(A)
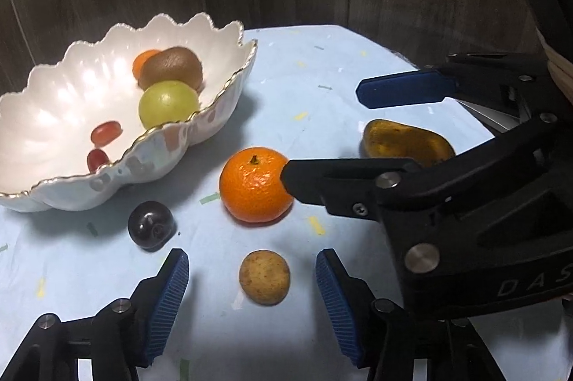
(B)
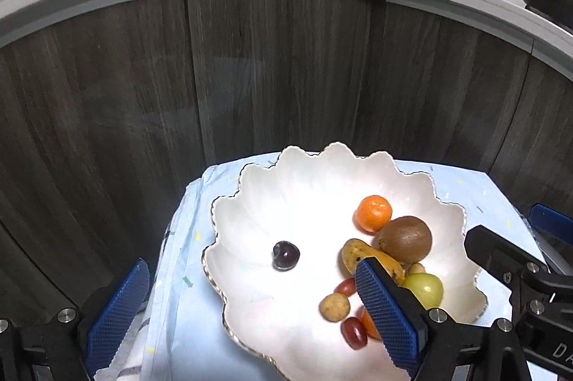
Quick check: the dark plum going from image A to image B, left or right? Right.
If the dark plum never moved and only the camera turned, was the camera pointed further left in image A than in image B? No.
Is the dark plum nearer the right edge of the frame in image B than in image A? Yes.
